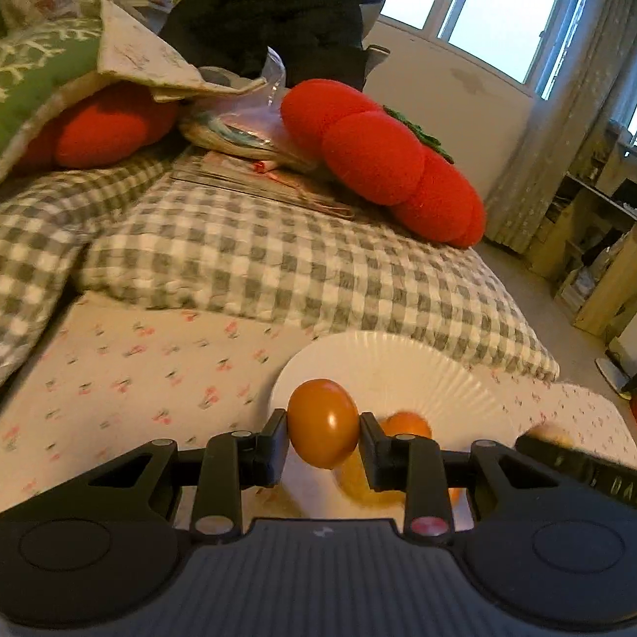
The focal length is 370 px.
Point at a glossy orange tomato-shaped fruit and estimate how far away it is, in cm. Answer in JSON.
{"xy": [324, 429], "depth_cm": 13.5}
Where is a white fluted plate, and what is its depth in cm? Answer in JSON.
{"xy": [389, 375], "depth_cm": 31.5}
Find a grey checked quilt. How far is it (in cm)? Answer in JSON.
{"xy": [190, 244], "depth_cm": 31.2}
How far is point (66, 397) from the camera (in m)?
0.22
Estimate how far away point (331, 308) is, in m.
0.36
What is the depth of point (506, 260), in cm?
204.0
